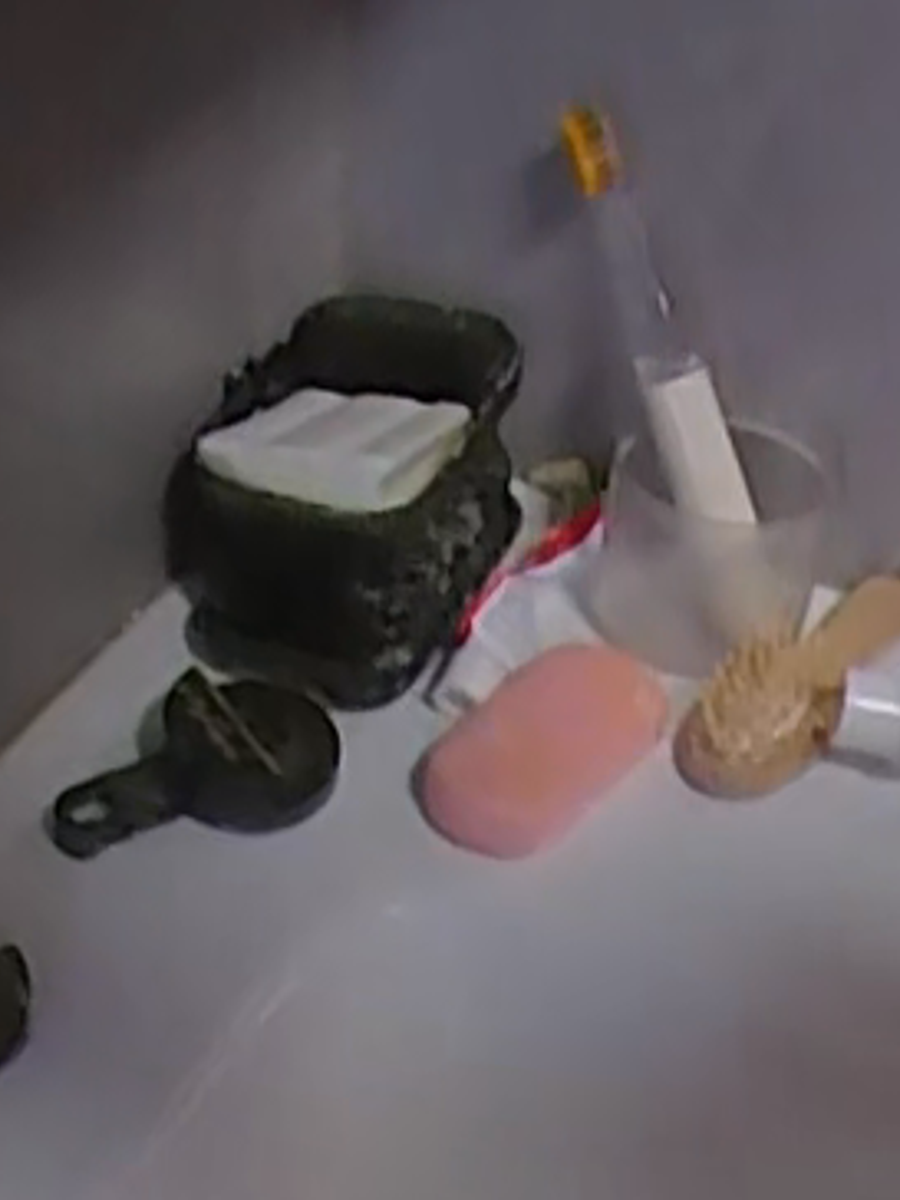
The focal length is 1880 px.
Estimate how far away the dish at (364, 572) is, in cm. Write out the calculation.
Edge pixels: (347, 295), (349, 712)
Physical span ≈ 14.8 cm
Span in the image = √((349 − 347)² + (712 − 295)²) = 417 px
Distance from the camera = focal length × physical span ÷ span in the image = 1880 × 14.8 ÷ 417 = 66.7 cm
